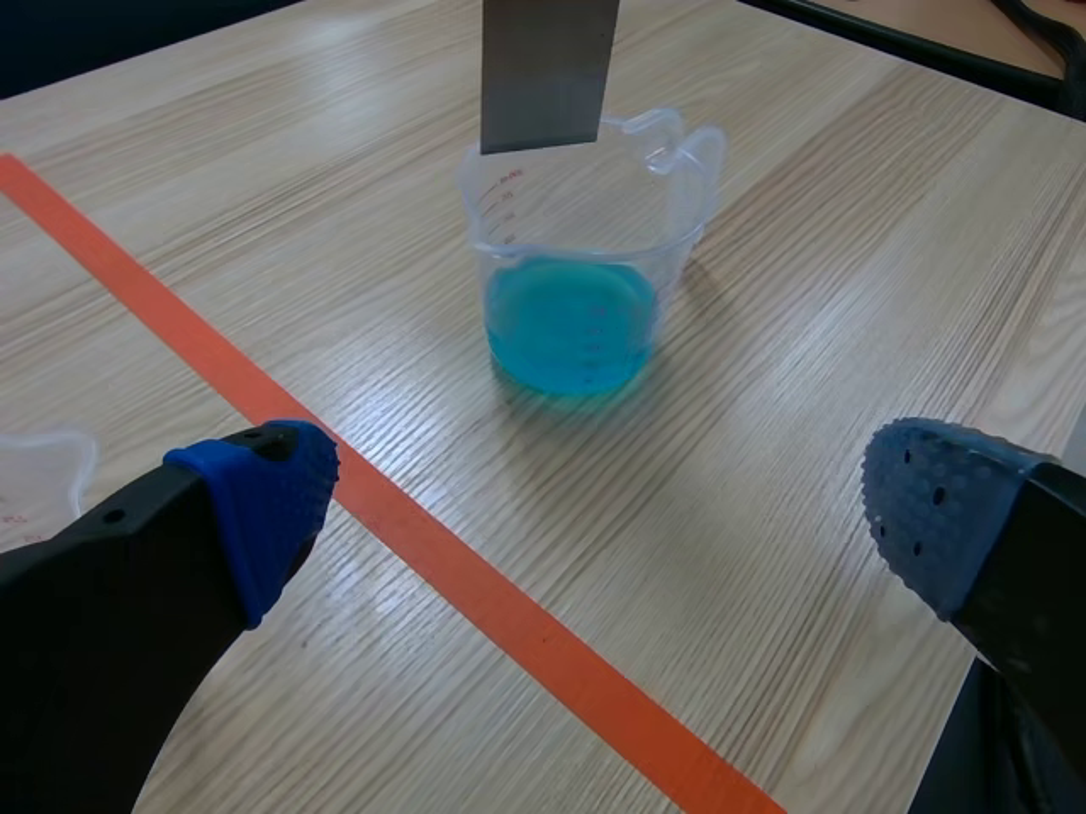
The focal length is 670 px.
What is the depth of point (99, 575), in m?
0.068
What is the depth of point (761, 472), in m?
0.272
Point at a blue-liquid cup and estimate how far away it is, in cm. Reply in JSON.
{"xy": [586, 229], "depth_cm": 31.4}
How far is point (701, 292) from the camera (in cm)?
33.6
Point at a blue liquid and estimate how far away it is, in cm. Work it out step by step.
Location: (567, 321)
Edges: (486, 318), (650, 335)
Span in the image = √((650 − 486)² + (335 − 318)²) = 165 px
Actual span ≈ 6.7 cm
Distance = focal length × actual span / span in the image = 670 × 6.7 / 165 = 27.2 cm
